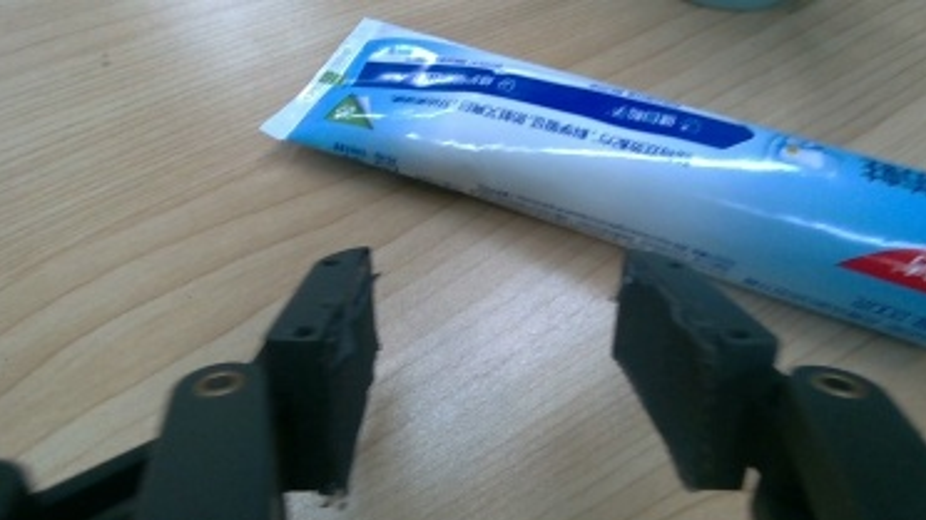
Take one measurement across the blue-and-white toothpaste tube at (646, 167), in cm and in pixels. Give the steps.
Real span: about 3.6 cm
Edge pixels: (624, 244), (666, 103)
Apparent span = sqrt((666 - 624)^2 + (244 - 103)^2) = 147 px
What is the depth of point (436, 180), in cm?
14.7
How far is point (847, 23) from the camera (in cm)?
20.0
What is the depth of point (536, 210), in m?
0.143
